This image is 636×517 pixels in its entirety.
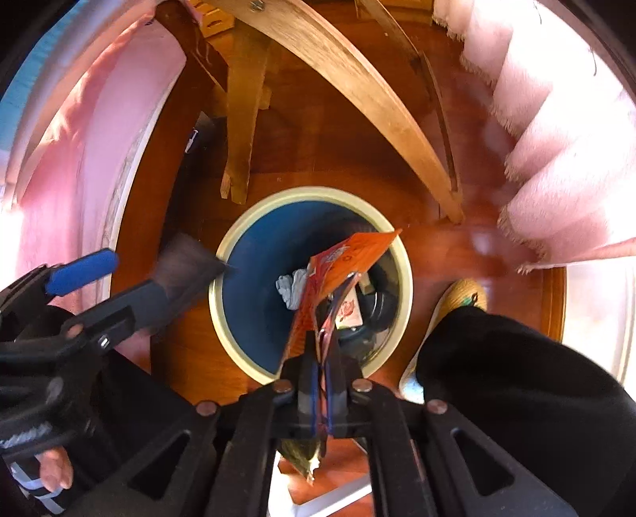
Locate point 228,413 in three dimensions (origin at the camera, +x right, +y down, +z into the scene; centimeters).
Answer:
(-3.0, 4.7, 6.8)

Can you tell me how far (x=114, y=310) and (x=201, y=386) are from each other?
0.608 meters

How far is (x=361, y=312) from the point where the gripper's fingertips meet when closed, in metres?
0.349

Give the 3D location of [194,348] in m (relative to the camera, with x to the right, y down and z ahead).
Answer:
(-0.332, 0.196, 0.565)

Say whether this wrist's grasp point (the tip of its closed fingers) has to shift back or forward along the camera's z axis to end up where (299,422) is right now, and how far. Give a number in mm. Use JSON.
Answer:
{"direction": "back", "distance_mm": 63}

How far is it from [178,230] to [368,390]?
705mm

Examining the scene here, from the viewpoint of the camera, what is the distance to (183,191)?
2.054 ft

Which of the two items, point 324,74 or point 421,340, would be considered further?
point 421,340

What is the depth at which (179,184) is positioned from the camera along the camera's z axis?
63.4cm

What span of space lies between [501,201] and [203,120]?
903 millimetres

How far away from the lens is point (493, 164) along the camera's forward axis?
46.5 centimetres

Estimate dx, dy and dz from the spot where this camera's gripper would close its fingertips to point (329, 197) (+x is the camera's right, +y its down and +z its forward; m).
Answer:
(0.011, -0.125, 0.143)

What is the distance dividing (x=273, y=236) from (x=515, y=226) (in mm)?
421

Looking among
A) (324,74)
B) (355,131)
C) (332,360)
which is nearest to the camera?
(332,360)

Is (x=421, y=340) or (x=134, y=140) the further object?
(x=421, y=340)

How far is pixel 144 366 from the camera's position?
376 mm

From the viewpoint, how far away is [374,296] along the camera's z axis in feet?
1.549

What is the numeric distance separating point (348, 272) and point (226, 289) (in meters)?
0.230

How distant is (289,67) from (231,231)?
2.457 ft

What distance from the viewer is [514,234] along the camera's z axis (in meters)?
0.340

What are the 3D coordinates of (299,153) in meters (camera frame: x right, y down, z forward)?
(-0.050, -0.307, 0.564)

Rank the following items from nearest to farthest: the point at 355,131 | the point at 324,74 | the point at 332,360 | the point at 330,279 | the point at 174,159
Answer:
the point at 332,360, the point at 330,279, the point at 324,74, the point at 174,159, the point at 355,131

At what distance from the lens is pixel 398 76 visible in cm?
54.1

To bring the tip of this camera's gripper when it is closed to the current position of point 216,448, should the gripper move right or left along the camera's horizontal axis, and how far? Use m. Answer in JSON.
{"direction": "left", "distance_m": 0.032}

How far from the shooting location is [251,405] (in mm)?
67

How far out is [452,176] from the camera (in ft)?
1.092

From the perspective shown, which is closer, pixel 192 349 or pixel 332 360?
pixel 332 360
